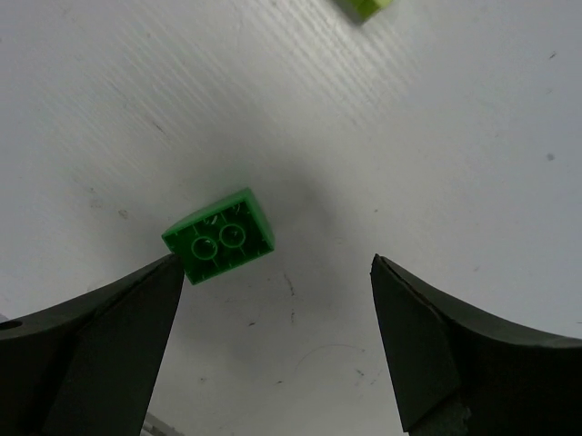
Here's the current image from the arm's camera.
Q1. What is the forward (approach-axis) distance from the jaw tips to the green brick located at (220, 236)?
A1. 2.6 centimeters

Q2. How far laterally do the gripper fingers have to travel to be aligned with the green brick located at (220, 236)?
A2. left by 2.9 centimeters

